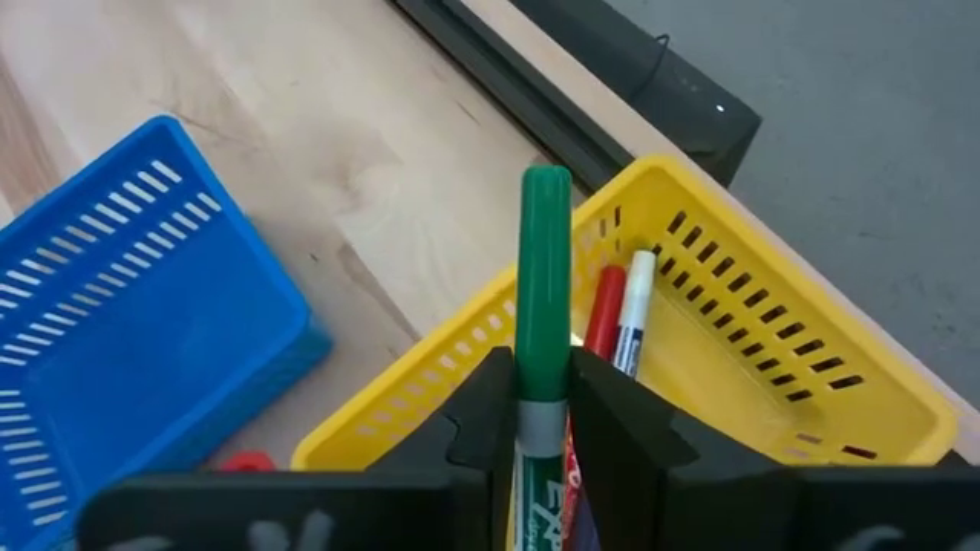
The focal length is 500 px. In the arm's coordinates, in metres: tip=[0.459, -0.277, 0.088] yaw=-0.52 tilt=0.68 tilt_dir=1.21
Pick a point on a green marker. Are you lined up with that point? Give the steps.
Green marker: at (545, 276)
Spot straight below the gripper: (539, 362)
Gap right in the image: about 0.002 m
Gap up in the image: about 0.015 m
Image right, in the arm's axes = (cos(yaw), sin(yaw)) = (cos(-0.52), sin(-0.52)) = (0.868, -0.497)
Image up, in the arm's axes = (-sin(yaw), cos(yaw)) = (0.497, 0.868)
Move = gap right * image right + gap up * image up = 0.002 * (0.868, -0.497) + 0.015 * (0.497, 0.868) = (0.009, 0.012) m
Target = tip + move = (0.459, -0.277) + (0.009, 0.012) = (0.468, -0.265) m
Distance to move = sqrt(0.009^2 + 0.012^2) = 0.015 m
Lined up (within 0.02 m)? 0.015 < 0.02, so yes
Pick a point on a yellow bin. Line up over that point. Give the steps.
Yellow bin: at (735, 352)
Spot straight below the gripper: (539, 362)
Gap right in the image: about 0.071 m
Gap up in the image: about 0.015 m
Image right, in the arm's axes = (cos(yaw), sin(yaw)) = (cos(-0.52), sin(-0.52)) = (0.868, -0.497)
Image up, in the arm's axes = (-sin(yaw), cos(yaw)) = (0.497, 0.868)
Move = gap right * image right + gap up * image up = 0.071 * (0.868, -0.497) + 0.015 * (0.497, 0.868) = (0.069, -0.022) m
Target = tip + move = (0.459, -0.277) + (0.069, -0.022) = (0.528, -0.299) m
Distance to move = sqrt(0.069^2 + (-0.022)^2) = 0.072 m
Lined up before the move (within 0.02 m)? 0.072 >= 0.02, so no
